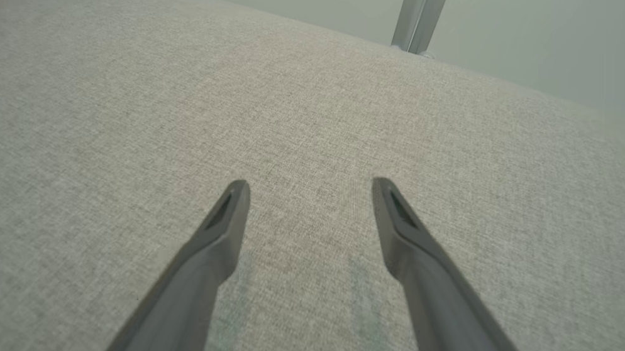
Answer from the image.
Question: What's the spatial distance between the surface at <310, 311> and the surface at <354, 29> (centimetres)?
Answer: 58.2 cm.

Question: What is the range offset of the surface at <354, 29> behind the surface at <136, 203> (centimetres)?
Answer: 45.3 cm.

Question: Which has the larger distance to the camera, the surface at <339, 59> or the surface at <322, 300>?
Answer: The surface at <339, 59>.

Question: What's the range from the camera to the surface at <88, 306> (centimetres)?
Answer: 10.6 cm.

Question: From the camera, how far is the surface at <310, 311> (centimetres)?
Answer: 11.5 cm.

Question: Estimate the distance between the camera and the surface at <580, 137>. (Unit: centimetres)
Answer: 22.0 cm.

